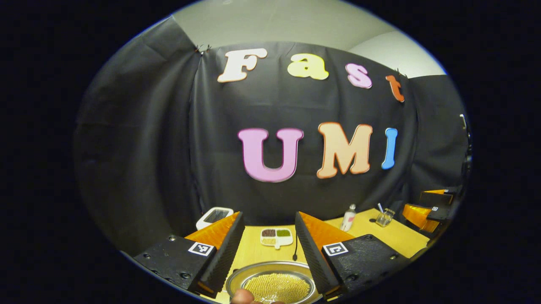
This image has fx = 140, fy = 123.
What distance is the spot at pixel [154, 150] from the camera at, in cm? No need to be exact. approx. 40 cm
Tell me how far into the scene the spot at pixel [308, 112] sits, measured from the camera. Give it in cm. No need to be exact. approx. 58 cm
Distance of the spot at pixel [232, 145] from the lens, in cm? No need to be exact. approx. 61 cm
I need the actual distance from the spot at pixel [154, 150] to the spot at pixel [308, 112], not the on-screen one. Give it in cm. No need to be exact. approx. 70 cm
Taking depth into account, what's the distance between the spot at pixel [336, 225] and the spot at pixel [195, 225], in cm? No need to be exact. approx. 79 cm
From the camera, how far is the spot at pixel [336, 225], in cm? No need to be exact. approx. 59 cm
